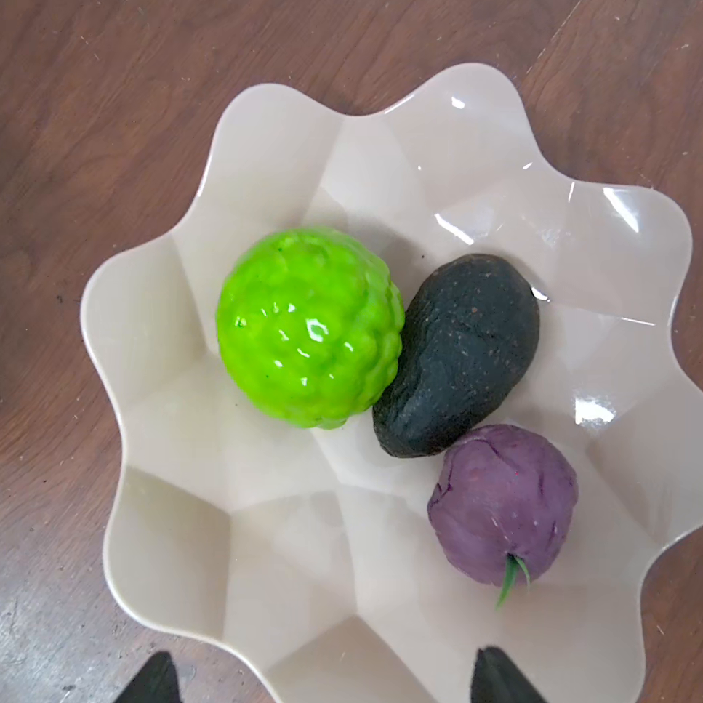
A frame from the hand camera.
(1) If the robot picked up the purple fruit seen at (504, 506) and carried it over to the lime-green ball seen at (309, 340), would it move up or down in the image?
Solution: up
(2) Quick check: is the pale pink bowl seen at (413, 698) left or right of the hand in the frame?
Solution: right
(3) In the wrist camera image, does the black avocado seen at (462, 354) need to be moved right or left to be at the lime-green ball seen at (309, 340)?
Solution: left
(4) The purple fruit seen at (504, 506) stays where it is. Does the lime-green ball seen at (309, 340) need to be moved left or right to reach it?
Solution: right
